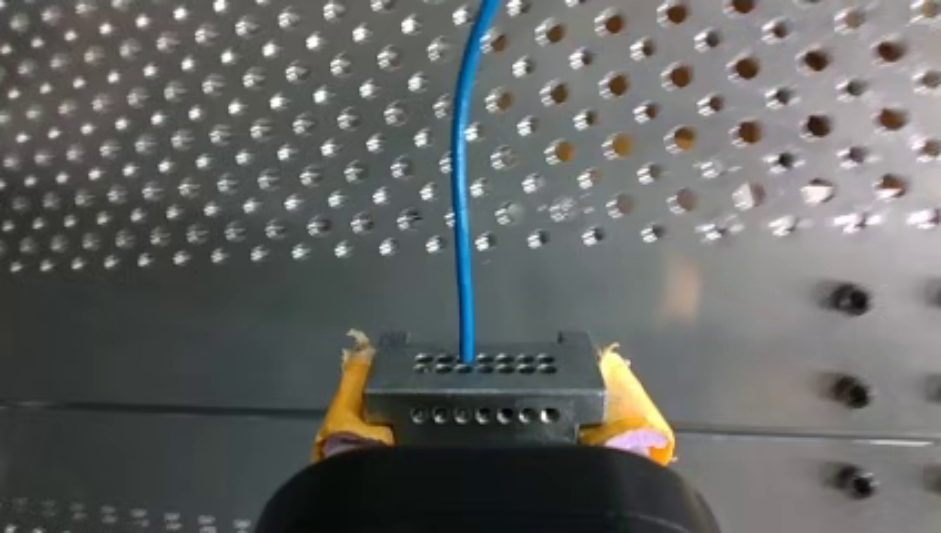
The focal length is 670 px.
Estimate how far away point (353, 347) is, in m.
0.27
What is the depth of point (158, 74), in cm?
28.4
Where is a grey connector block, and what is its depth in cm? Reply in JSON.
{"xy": [518, 398], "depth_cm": 10.7}
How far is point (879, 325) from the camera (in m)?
0.21
